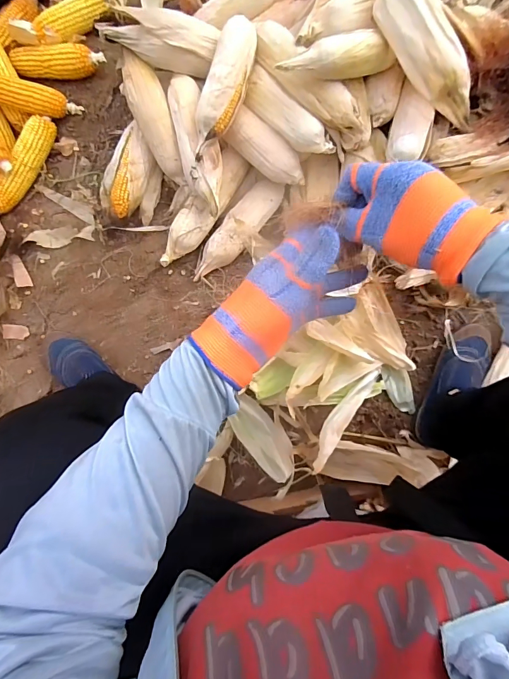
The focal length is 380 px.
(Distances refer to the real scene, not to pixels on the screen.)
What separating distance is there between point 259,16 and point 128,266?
0.50 meters

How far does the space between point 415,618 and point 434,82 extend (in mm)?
621

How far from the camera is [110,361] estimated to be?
749mm

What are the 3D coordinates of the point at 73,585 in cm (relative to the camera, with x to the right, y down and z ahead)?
(-11.3, 15.2, 24.0)

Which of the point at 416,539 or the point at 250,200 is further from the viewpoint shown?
the point at 250,200

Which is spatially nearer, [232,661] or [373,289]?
[232,661]

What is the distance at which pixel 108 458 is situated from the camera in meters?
0.27

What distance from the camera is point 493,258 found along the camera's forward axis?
0.810 ft

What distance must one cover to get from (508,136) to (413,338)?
349 millimetres

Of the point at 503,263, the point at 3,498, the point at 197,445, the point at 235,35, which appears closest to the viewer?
the point at 503,263

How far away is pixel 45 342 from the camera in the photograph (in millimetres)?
736

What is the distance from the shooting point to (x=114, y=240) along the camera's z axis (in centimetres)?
76.0

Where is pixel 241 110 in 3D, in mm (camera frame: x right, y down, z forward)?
(-22, -385, 612)

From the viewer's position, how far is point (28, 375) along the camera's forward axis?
0.75 meters

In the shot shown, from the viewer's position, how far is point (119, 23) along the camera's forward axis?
1.870ft

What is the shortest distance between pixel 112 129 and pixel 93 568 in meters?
0.75

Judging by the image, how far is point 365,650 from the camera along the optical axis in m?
0.21

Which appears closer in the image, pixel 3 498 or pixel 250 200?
pixel 3 498

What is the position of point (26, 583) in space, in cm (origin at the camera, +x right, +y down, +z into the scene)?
(-13.9, 14.8, 23.4)

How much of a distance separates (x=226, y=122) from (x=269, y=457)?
0.56 metres

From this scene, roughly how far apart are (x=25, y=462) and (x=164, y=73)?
64.2 centimetres

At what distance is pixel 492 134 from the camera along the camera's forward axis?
57.6cm

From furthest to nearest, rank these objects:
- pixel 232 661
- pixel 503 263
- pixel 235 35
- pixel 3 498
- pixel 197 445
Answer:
pixel 235 35 > pixel 3 498 > pixel 197 445 > pixel 503 263 > pixel 232 661
